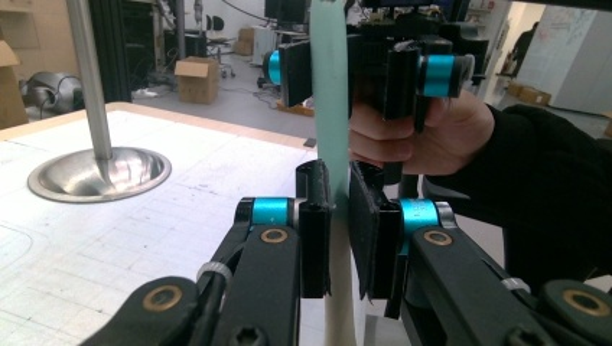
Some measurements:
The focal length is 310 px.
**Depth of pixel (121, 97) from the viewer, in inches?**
~51.6 inches.

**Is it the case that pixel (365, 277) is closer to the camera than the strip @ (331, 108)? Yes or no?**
Yes.

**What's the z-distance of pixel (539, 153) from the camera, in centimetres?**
~25.5 centimetres.

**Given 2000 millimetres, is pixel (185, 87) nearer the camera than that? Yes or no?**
No.

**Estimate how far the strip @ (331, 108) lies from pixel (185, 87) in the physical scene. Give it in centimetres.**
~299.7 centimetres.

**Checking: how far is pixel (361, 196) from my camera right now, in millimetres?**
~85 millimetres.

